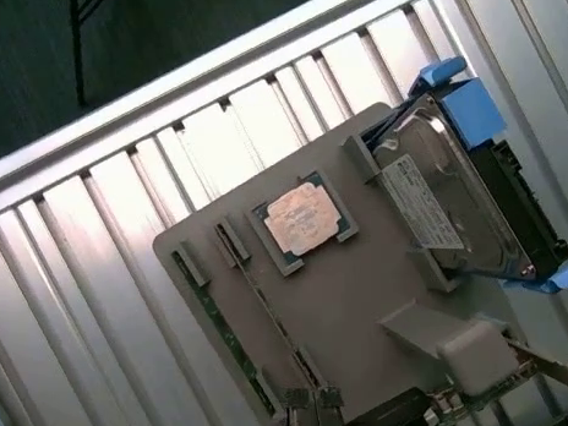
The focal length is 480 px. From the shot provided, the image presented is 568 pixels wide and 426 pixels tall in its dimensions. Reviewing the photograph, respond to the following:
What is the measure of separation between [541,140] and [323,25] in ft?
0.631

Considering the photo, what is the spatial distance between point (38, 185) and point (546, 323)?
40.7 cm

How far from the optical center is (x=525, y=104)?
0.382m

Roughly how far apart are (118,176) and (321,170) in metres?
0.154

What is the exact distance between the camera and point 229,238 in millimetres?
341

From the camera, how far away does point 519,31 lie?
0.386m

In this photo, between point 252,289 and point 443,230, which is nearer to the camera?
point 443,230

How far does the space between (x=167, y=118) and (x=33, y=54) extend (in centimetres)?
105.3

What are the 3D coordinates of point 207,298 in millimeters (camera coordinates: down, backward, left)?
(61, -344, 55)

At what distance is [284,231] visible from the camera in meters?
0.347

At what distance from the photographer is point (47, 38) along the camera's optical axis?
1.225 meters

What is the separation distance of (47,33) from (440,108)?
126.9 cm

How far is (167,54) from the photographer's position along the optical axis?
1216mm

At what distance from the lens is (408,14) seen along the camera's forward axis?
38.7 cm

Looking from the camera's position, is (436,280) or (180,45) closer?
(436,280)

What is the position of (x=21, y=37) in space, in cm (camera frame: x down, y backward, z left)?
(-43.8, -122.6, 65.6)

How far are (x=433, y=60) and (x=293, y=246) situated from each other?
184 millimetres

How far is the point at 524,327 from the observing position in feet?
1.209

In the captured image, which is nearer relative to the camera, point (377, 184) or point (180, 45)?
point (377, 184)

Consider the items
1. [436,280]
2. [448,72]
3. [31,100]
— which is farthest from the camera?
[31,100]

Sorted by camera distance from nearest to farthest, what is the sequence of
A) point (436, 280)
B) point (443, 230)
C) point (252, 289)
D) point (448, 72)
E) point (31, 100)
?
point (448, 72) → point (443, 230) → point (436, 280) → point (252, 289) → point (31, 100)

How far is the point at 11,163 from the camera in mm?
367

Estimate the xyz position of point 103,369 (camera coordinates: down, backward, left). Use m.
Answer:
(0.119, -0.357, 0.138)
